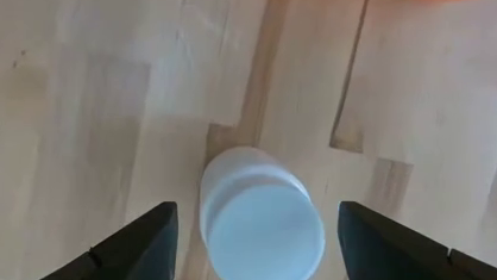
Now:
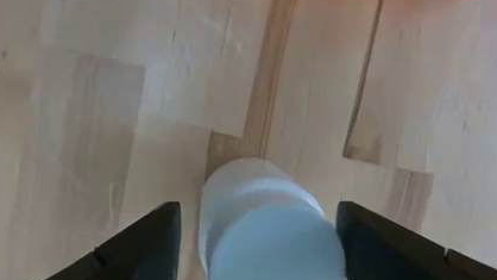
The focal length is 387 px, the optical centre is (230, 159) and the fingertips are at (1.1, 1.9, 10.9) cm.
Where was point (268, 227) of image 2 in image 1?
[258, 206]
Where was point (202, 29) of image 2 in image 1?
[202, 29]
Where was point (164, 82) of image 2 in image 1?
[168, 78]
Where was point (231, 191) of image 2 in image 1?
[228, 176]
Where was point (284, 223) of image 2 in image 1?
[272, 202]
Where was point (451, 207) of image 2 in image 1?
[428, 195]
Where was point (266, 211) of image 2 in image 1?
[259, 193]
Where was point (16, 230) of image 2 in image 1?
[32, 214]
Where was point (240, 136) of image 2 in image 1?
[236, 127]
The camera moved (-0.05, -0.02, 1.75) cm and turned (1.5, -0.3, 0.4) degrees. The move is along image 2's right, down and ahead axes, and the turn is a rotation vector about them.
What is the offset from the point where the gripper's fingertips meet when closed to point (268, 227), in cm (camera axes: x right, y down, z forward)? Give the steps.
Match in image 1: (258, 206)
Lens distortion: small
Corrected for the turn = (258, 206) rotated by (-1.5, 0.3, -0.4) degrees = (261, 216)
Disparity in y = 216 - 227 = -11 px
Pixels from centre = 216 - 159 = 57 px
Depth = (focal length * move down - pixels from centre * move ahead) / disparity = (387 * (-0.02) - 57 * 1.75) / (-11) = (-7.74 - 99.75) / (-11) = -107.49 / (-11) = 9.8 cm
Right of the camera = (x - centre x) * depth / focal length = (268 - 230) * 9.8 / 387 = 1.0 cm
Down from the camera = (y - centre y) * depth / focal length = (227 - 159) * 9.8 / 387 = 1.7 cm
From the fingertips = (right, down, depth) - fingertips = (1.0, 1.7, 9.8) - (1.1, 1.9, 10.9) = (-0.1, -0.2, -1.1) cm
Would closing now pinch that exact spot? yes
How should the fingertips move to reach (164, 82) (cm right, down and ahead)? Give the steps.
Match in image 1: (168, 78)
Lens distortion: small
Corrected for the turn = (168, 78) rotated by (-1.5, 0.3, -0.4) degrees = (170, 89)
Disparity in y = 89 - 82 = 7 px, too small to triangulate
Depth by eye: about 15.8 cm
Right of the camera = (x - centre x) * depth / focal length = (164 - 230) * 15.8 / 387 = -2.7 cm
Down from the camera = (y - centre y) * depth / focal length = (82 - 159) * 15.8 / 387 = -3.1 cm
From the fingertips = (right, down, depth) - fingertips = (-2.7, -3.1, 15.8) - (1.1, 1.9, 10.9) = (-3.8, -5.0, 4.9) cm
Would closing now pinch that exact spot? no
